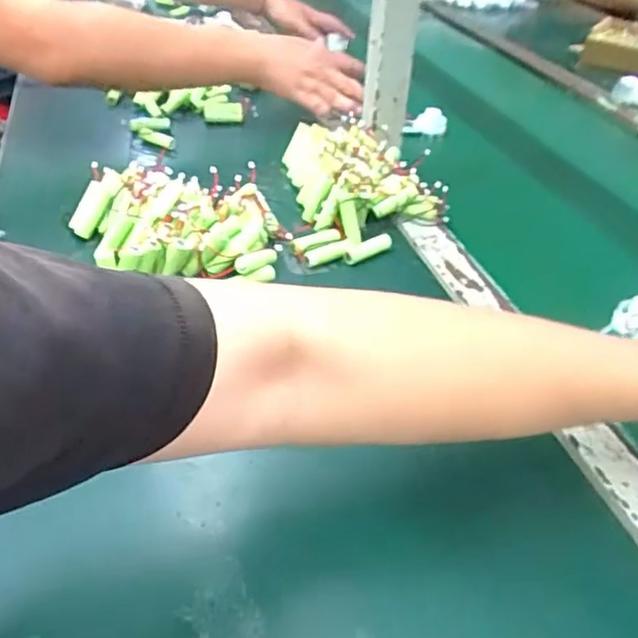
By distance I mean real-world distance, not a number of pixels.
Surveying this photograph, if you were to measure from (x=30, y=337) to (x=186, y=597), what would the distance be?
7.33 inches

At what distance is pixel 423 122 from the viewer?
86.7 centimetres

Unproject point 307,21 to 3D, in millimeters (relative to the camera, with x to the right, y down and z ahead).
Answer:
(-21, -541, 1138)

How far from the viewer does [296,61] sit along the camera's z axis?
791 mm

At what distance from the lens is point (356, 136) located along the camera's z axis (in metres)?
0.702

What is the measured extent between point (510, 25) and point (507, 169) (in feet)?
3.276

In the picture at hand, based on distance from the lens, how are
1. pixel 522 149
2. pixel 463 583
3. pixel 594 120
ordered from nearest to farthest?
pixel 463 583 < pixel 522 149 < pixel 594 120

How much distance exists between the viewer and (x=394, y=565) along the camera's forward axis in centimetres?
36.8

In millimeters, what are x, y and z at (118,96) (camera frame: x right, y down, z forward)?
(-278, -308, 866)

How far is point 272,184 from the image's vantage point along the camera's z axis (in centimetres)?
69.9

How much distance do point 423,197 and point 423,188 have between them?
18 mm

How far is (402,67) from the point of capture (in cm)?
66.7

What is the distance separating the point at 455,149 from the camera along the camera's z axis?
0.891 meters

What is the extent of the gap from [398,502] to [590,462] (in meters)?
0.133

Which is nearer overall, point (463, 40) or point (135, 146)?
point (135, 146)

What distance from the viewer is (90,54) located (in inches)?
27.51

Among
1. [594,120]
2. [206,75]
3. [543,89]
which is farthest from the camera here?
[543,89]

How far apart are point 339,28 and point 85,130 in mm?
588

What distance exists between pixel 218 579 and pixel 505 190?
0.672 metres

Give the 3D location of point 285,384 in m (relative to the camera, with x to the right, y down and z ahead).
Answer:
(-0.016, 0.031, 0.297)

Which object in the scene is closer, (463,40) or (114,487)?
(114,487)

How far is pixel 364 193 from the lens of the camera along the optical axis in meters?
0.597

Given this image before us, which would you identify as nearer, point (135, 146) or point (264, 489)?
point (264, 489)
